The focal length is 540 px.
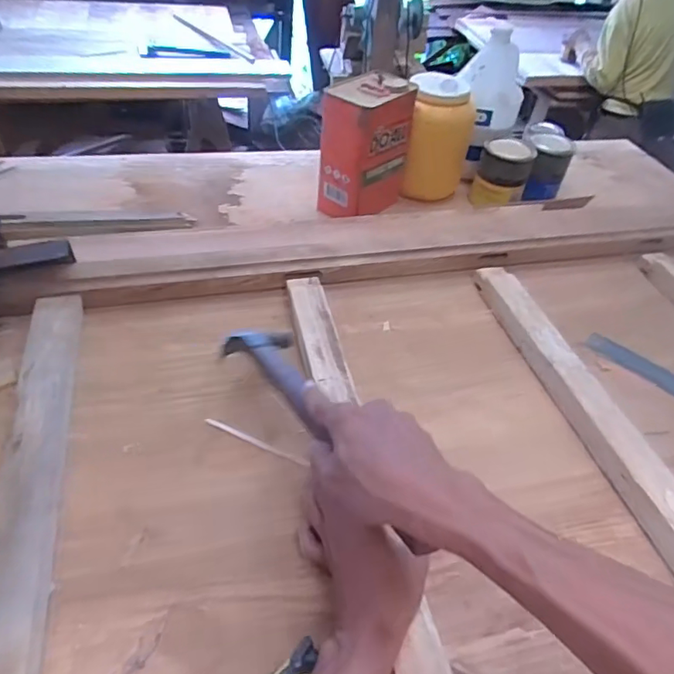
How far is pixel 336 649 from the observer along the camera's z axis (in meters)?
0.374

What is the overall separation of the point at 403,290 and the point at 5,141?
2.244 meters

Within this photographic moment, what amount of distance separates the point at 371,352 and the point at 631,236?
0.499 meters

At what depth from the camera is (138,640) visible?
1.384ft

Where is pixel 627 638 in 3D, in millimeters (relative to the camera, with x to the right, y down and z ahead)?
(137, 143, 254)

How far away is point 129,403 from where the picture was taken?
57.7 centimetres

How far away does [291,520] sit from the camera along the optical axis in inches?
19.73

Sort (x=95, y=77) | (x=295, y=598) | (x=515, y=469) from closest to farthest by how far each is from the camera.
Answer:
(x=295, y=598), (x=515, y=469), (x=95, y=77)

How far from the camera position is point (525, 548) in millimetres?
286

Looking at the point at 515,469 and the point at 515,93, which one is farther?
the point at 515,93

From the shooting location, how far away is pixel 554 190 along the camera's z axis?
1.162m

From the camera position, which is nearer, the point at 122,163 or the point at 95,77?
the point at 122,163

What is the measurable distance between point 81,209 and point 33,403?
610 mm

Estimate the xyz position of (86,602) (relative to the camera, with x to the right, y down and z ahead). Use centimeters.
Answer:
(-20.3, 21.5, 43.4)

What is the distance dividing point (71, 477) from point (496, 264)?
2.069 feet

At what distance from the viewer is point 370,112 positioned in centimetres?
92.5

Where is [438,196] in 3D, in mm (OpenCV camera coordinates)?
(224, -309, 1182)

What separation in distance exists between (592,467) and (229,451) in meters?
0.385

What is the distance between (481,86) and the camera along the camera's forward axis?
1.133 meters

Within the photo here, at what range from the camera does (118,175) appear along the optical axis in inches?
43.64

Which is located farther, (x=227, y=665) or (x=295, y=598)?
(x=295, y=598)

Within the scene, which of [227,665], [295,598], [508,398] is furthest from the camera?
[508,398]

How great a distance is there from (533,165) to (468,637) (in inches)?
38.26
